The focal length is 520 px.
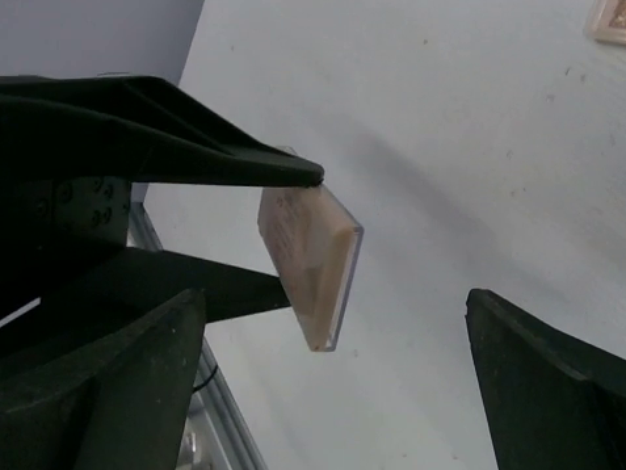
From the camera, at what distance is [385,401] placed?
0.994 ft

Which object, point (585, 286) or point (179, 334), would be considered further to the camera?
point (585, 286)

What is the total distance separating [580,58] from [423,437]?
20.5 centimetres

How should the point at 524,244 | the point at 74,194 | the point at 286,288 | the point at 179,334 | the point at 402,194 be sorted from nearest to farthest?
the point at 179,334 → the point at 74,194 → the point at 286,288 → the point at 524,244 → the point at 402,194

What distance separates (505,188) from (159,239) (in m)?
0.426

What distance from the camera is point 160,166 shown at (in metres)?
0.161

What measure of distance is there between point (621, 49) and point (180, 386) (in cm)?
20.5

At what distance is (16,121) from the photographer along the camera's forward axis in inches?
5.09

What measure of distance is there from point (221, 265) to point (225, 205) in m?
0.245

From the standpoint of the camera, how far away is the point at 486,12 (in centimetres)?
24.8

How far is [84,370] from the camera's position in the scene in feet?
0.299

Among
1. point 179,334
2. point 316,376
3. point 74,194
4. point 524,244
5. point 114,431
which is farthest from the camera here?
point 316,376

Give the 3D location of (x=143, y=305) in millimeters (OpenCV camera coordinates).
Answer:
(-60, 25, 186)

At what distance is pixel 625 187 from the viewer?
7.79 inches

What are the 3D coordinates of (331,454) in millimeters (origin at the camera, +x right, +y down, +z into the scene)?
(12, 144, 341)

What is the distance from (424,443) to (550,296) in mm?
112

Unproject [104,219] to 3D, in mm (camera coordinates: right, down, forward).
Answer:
(-81, -6, 204)

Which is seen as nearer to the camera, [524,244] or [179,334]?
[179,334]

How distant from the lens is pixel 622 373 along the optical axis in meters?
0.082

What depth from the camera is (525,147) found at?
0.232 metres

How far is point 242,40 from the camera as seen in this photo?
0.436 meters

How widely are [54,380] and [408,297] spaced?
0.734ft

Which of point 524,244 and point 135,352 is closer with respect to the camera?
point 135,352
